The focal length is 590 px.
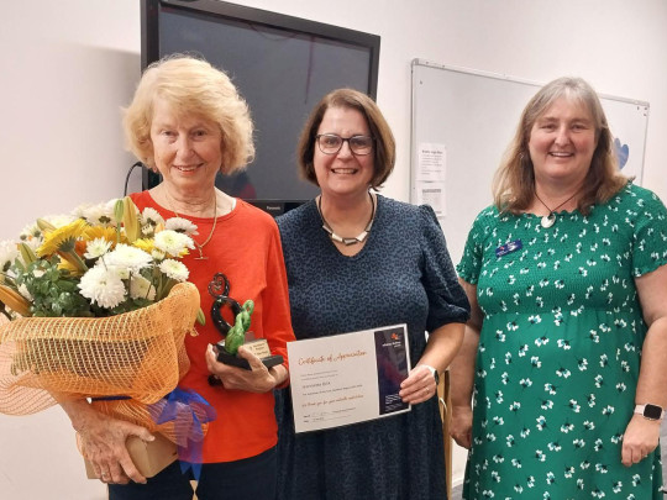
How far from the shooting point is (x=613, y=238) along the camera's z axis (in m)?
1.52

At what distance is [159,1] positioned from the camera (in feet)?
5.75

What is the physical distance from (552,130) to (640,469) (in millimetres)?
904

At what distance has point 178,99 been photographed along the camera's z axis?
1082 millimetres

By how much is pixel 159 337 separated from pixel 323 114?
0.82m

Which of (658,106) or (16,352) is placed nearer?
(16,352)

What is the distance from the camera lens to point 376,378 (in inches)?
56.0

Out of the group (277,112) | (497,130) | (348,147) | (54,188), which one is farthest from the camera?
(497,130)

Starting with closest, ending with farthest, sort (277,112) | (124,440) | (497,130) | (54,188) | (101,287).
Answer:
1. (101,287)
2. (124,440)
3. (54,188)
4. (277,112)
5. (497,130)

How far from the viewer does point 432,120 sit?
114 inches

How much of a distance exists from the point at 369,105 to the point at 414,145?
138cm

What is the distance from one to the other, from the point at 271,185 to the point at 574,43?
246cm

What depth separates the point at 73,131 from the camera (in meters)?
1.80

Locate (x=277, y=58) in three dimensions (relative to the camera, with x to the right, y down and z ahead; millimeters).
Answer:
(-203, -689, 2129)

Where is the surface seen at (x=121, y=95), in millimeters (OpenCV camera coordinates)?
(-680, -496, 1888)

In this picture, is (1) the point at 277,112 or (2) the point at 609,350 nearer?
(2) the point at 609,350

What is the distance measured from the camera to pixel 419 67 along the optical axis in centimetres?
279

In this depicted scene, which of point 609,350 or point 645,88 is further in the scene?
point 645,88

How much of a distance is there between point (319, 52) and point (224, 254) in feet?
4.43

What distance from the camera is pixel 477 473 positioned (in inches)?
66.4

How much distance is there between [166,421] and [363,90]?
1.80m

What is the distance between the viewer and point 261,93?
2.11 m

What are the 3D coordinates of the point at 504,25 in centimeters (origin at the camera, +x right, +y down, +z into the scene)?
(91, -120, 318)
